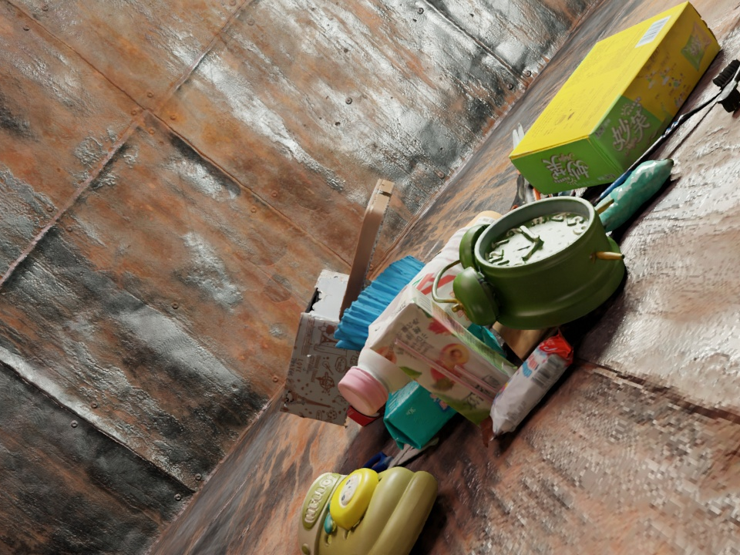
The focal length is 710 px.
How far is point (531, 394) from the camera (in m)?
0.507
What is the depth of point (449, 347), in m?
0.540
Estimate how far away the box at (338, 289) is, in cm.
83.3
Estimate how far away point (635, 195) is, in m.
0.621
